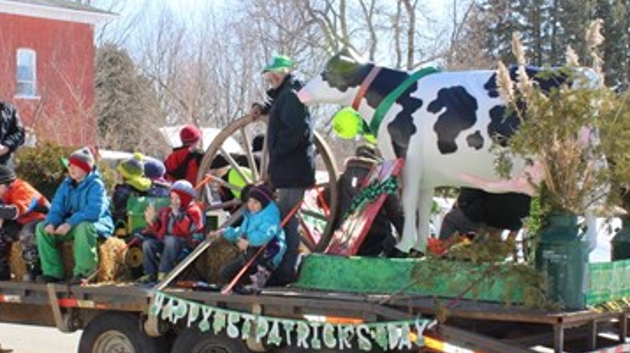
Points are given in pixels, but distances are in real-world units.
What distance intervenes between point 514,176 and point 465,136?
0.48 m

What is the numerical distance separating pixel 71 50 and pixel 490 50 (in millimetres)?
17924

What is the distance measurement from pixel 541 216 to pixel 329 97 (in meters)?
2.42

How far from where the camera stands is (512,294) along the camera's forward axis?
720cm

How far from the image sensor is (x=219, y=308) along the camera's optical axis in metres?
7.94

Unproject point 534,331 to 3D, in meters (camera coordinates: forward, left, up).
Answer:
(7.79, -1.52, -1.08)

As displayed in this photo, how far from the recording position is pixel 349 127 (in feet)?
31.6

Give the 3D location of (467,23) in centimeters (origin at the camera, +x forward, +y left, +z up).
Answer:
(3580, -490, 494)

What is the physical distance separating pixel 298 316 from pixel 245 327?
1.39 ft

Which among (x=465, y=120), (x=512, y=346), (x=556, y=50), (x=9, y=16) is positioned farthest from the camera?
(x=556, y=50)

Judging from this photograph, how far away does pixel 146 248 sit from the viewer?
29.3 feet

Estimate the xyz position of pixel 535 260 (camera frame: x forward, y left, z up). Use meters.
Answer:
(7.30, -1.44, -0.55)

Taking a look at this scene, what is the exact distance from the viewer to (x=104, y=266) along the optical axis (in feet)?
29.3

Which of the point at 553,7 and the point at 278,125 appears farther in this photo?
the point at 553,7

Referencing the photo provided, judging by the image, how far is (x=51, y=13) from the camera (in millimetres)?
34862

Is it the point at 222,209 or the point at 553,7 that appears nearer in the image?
the point at 222,209

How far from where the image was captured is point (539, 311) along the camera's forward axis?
7037 mm

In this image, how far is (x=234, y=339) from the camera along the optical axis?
8086mm

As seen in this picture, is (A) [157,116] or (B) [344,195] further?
(A) [157,116]

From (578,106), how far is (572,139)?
0.22 m

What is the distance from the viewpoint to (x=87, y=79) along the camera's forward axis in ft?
112

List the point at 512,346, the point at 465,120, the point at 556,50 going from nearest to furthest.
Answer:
1. the point at 512,346
2. the point at 465,120
3. the point at 556,50

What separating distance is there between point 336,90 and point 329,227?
118cm
